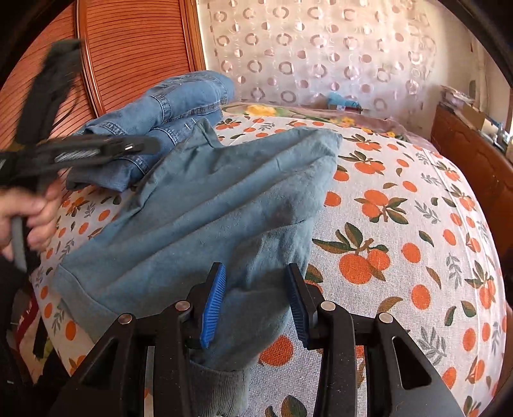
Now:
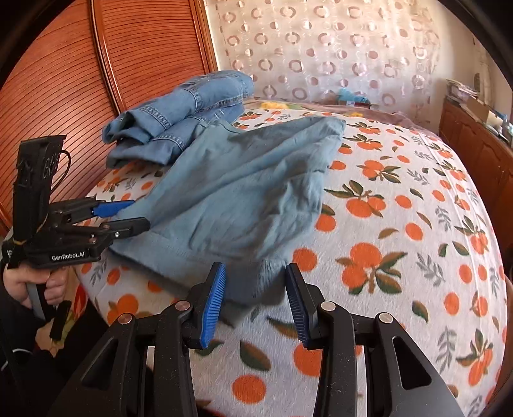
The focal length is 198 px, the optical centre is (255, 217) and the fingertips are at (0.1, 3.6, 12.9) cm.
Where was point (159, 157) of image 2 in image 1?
[116, 181]
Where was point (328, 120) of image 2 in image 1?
[321, 135]
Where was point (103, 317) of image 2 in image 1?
[66, 369]
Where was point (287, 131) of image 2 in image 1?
[273, 148]
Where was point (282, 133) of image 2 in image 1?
[266, 150]
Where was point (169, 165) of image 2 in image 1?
[129, 189]
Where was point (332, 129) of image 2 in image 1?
[325, 147]
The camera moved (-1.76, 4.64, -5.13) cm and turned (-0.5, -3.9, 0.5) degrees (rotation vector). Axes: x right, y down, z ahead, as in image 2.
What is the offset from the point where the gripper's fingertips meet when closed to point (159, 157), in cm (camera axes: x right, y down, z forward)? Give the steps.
In image 1: (116, 181)
Lens distortion: too large to triangulate
Depth ≈ 26.6 cm
Right of the camera ≈ -14.5 cm
Down from the camera ≈ -9.2 cm
Offset = (right, down, depth) - fingertips = (-14.5, -9.2, 26.6) - (0.1, 3.6, 12.9) = (-14.6, -12.8, 13.7) cm
If I closed now, would that point be between the fingertips? no
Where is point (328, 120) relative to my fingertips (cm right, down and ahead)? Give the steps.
In image 1: (321, 135)
Lens distortion: too large to triangulate
Depth ≈ 27.0 cm
Right of the camera ≈ 11.6 cm
Down from the camera ≈ -15.3 cm
Offset = (right, down, depth) - fingertips = (11.6, -15.3, 27.0) - (0.1, 3.6, 12.9) = (11.5, -18.9, 14.1) cm
If I closed now, would that point be between the fingertips? no
